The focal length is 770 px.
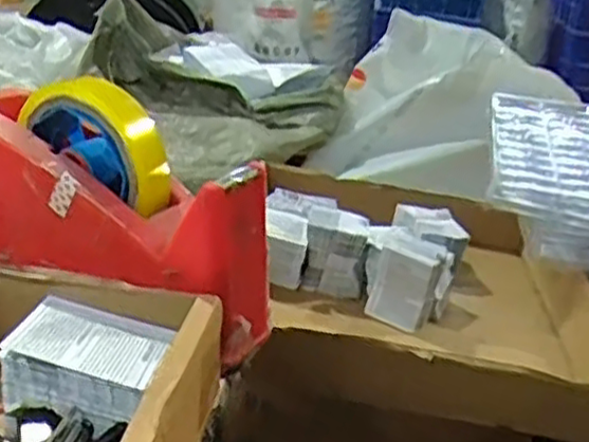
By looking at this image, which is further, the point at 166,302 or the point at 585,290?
the point at 585,290

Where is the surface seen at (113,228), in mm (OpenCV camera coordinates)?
(-94, 4, 402)

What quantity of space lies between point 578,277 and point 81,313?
569 mm

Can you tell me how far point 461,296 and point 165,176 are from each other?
0.505 m

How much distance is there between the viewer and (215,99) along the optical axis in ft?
4.490

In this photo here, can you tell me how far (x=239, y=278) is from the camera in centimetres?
39.0

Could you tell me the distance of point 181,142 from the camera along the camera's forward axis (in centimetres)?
126.4

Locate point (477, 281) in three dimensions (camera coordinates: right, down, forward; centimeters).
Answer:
(20.9, 6.9, 88.6)

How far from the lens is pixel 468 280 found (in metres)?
0.890

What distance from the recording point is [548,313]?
33.01 inches

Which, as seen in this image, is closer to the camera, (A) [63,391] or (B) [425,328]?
(A) [63,391]

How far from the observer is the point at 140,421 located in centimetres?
29.2

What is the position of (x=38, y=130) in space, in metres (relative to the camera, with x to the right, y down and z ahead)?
(-0.146, -0.052, 0.441)

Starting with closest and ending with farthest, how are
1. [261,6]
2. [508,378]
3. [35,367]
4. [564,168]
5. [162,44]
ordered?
[35,367] → [508,378] → [564,168] → [162,44] → [261,6]

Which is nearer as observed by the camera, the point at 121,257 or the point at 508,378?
the point at 121,257

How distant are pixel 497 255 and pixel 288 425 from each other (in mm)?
366

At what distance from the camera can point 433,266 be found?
737 mm

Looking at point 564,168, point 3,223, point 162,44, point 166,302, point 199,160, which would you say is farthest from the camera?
point 162,44

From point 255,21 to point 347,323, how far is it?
2085mm

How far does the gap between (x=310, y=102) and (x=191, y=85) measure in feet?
0.688

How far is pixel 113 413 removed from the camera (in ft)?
1.122

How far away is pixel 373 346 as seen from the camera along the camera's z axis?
609mm

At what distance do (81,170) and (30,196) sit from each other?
0.034 meters
